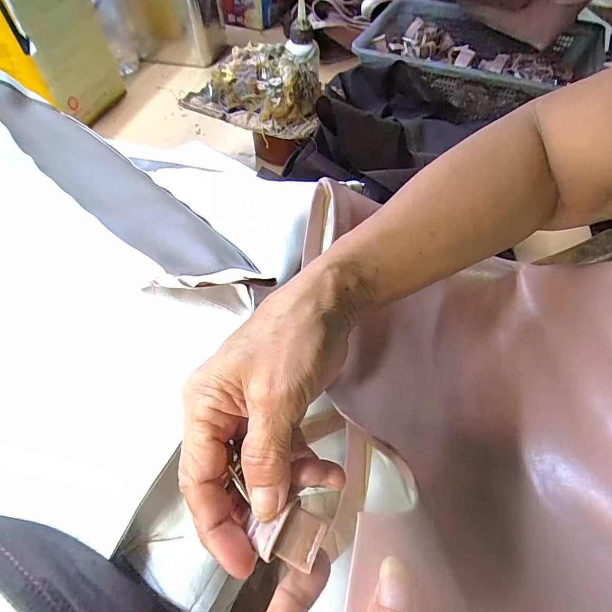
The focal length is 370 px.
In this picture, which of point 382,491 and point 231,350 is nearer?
point 231,350

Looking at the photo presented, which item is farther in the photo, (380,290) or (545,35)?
(545,35)

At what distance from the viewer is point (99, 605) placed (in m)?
0.163

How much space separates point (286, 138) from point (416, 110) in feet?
0.722

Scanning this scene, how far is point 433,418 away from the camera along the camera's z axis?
0.851ft

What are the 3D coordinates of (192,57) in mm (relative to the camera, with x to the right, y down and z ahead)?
(-202, -440, 658)

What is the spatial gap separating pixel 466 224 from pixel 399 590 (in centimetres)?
17.2

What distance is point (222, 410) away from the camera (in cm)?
15.5

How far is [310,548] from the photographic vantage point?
153 millimetres

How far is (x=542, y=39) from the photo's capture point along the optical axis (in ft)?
1.589

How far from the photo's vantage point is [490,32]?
55.5cm

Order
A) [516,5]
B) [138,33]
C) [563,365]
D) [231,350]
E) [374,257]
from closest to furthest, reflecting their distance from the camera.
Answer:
[231,350], [374,257], [563,365], [516,5], [138,33]

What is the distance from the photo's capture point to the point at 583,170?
21.2 cm

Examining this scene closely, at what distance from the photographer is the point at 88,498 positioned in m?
0.200

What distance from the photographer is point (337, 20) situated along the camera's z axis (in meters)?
0.720

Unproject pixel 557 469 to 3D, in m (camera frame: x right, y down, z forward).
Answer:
(0.162, 0.106, 0.239)

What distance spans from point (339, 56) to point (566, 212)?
0.587 metres

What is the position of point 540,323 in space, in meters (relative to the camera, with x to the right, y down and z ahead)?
(0.189, 0.014, 0.300)

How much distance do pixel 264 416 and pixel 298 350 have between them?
0.029m

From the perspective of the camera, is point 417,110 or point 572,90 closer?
point 572,90

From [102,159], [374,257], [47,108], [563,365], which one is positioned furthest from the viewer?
[47,108]

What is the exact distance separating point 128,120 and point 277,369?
0.580 metres

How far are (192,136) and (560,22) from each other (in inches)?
19.53
